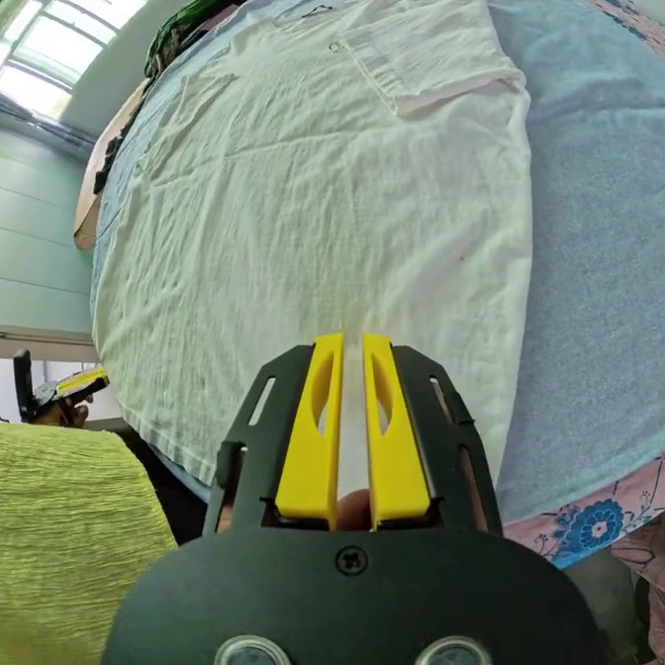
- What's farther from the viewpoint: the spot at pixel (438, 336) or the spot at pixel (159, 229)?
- the spot at pixel (159, 229)
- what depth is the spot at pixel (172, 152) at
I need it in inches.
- approx. 16 inches
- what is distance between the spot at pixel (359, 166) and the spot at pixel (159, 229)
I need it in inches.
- approx. 13 inches
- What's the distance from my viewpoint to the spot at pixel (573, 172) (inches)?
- approx. 6 inches
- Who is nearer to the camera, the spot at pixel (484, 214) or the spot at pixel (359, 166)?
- the spot at pixel (484, 214)
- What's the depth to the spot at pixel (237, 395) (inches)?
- approx. 11 inches
